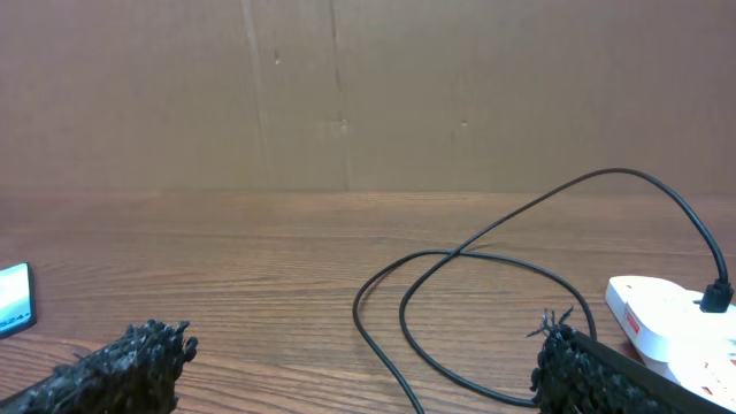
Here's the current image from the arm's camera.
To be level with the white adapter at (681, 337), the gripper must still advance 126 millimeters.
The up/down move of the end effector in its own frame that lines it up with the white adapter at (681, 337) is 120 millimeters down.
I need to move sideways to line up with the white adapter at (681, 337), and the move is 220 millimeters to the right.
